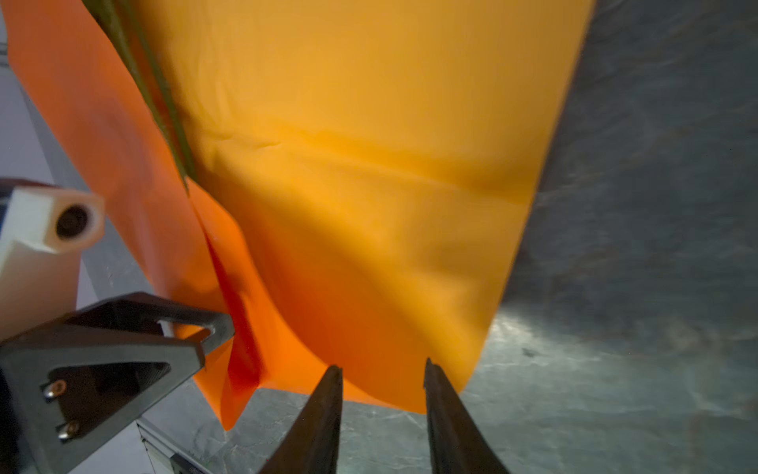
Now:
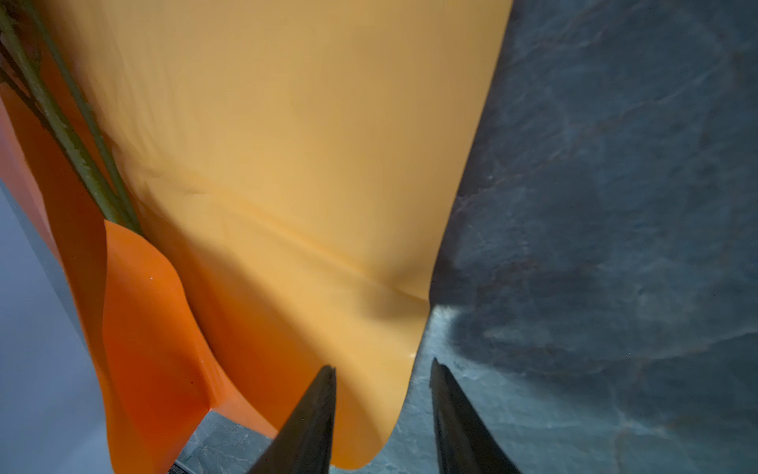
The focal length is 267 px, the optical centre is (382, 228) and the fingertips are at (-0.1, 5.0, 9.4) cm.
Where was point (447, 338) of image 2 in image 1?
[519, 325]
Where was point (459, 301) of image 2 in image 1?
[533, 289]
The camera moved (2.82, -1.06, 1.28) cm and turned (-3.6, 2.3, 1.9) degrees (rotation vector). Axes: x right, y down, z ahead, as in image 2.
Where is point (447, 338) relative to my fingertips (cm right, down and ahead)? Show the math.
In image 1: (519, 325)
Lens distortion: small
Without the rotation = (519, 325) rotated by (3.6, -2.3, -1.9) degrees = (506, 301)
Parallax in x = 506 - 447 = 59 px
Pixels from centre = 506 - 382 = 124 px
Depth = (focal length * move right - pixels from centre * move ahead) / parallax = (267 * 2.82 - 124 * 1.28) / 59 = (752.94 - 158.72) / 59 = 594.22 / 59 = 10.1 cm
Right of the camera ~ 2.5 cm
Down from the camera ~ 3.9 cm
Offset = (right, down, depth) - fingertips = (2.5, 3.9, 10.1) - (-0.1, 5.0, 9.4) = (2.6, -1.1, 0.7) cm
Between the fingers? maybe
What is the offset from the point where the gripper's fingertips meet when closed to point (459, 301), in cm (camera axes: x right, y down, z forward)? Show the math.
In image 1: (533, 289)
Lens distortion: small
Without the rotation = (533, 289) rotated by (3.6, -2.3, -1.9) degrees = (519, 266)
Parallax in x = 519 - 459 = 60 px
Pixels from centre = 519 - 382 = 137 px
Depth = (focal length * move right - pixels from centre * move ahead) / parallax = (267 * 2.82 - 137 * 1.28) / 60 = (752.94 - 175.36) / 60 = 577.58 / 60 = 9.6 cm
Right of the camera = (x - centre x) * depth / focal length = (459 - 382) * 9.6 / 267 = 2.8 cm
Down from the camera = (y - centre y) * depth / focal length = (301 - 228) * 9.6 / 267 = 2.6 cm
Offset = (right, down, depth) - fingertips = (2.8, 2.6, 9.6) - (-0.1, 5.0, 9.4) = (2.9, -2.4, 0.2) cm
Between the fingers? no
